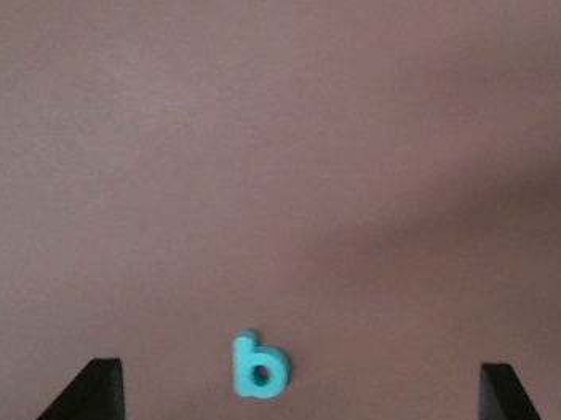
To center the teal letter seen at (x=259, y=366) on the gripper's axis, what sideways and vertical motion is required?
Left: 32 millimetres and down: 63 millimetres.
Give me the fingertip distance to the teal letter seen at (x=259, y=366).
155 millimetres.
